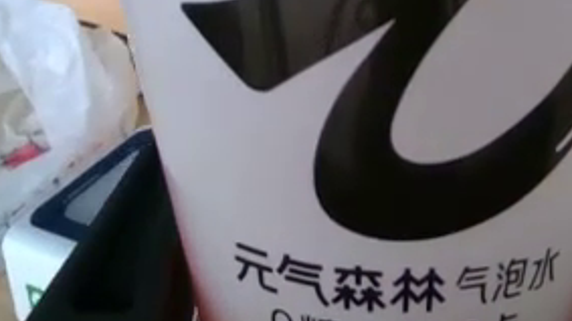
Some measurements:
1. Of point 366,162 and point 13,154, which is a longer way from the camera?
point 13,154
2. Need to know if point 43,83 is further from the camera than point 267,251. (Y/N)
Y
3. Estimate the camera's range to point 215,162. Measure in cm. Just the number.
7.3
